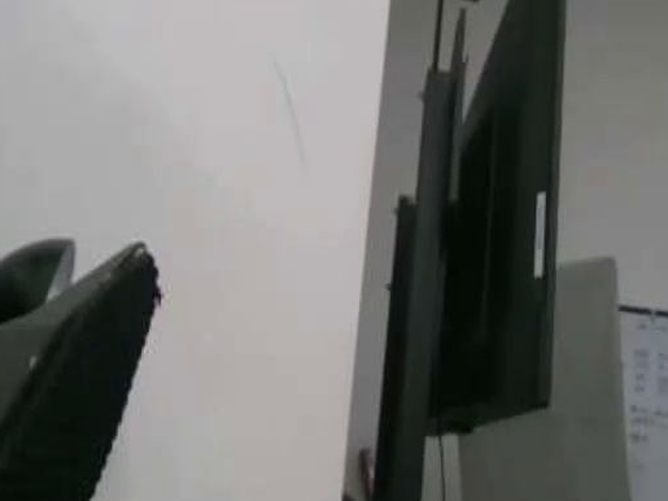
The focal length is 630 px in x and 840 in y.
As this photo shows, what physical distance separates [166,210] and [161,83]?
0.115 metres

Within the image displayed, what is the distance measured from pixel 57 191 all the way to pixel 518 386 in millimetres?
547

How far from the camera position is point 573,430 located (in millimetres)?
1355

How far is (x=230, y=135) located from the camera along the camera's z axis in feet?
2.464

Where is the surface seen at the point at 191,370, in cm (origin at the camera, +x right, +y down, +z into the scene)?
(-16.5, 10.3, 75.2)

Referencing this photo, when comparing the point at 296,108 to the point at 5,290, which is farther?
the point at 296,108

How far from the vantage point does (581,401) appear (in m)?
1.329

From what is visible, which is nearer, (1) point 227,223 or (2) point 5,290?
(2) point 5,290

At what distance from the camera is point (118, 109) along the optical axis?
754 mm

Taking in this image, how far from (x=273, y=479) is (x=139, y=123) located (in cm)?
35.1

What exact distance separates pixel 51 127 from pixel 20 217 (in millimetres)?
86

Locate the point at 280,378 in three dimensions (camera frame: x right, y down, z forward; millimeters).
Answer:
(-61, 110, 747)

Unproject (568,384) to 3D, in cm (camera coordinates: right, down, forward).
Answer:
(50.8, 21.6, 135.8)

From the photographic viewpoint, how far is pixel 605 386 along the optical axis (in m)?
1.269

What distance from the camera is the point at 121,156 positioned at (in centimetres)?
75.1

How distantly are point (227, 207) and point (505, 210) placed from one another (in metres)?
0.333

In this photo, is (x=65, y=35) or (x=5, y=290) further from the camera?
(x=65, y=35)

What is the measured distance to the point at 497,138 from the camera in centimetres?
81.6

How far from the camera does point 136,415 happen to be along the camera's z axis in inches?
29.31

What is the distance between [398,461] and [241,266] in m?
0.270

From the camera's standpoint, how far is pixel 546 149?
67.1 cm
